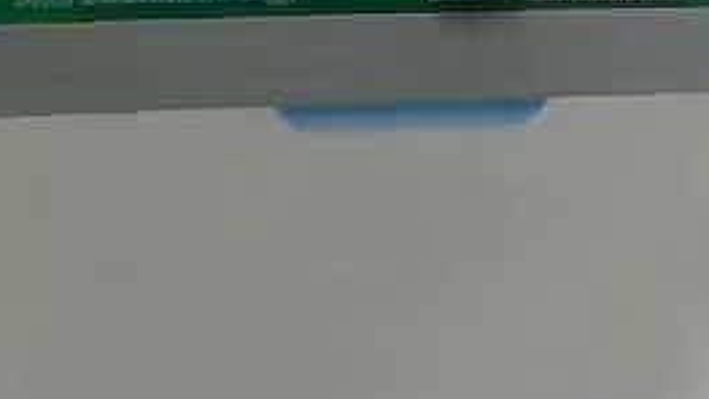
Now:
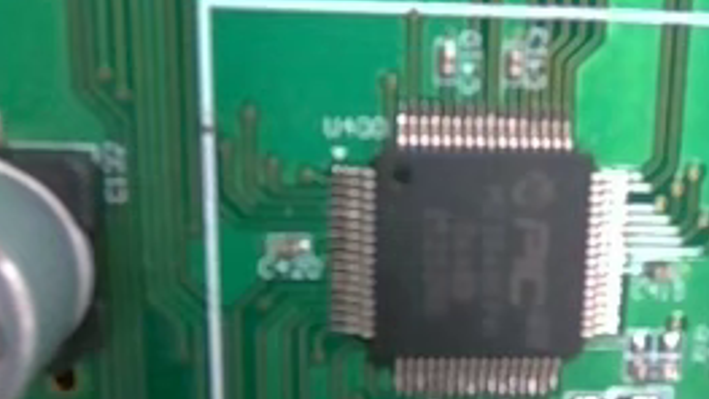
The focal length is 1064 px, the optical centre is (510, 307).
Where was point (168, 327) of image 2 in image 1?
out of view
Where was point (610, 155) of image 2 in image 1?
out of view
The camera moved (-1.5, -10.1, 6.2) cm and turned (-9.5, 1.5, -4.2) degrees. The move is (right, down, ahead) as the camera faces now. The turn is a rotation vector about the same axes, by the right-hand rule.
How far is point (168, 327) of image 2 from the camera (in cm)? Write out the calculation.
Same point in image 1: out of view, so can't triangulate
Depth ≈ 5.0 cm
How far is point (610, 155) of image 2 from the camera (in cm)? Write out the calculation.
Same point in image 1: out of view, so can't triangulate
Depth ≈ 5.0 cm
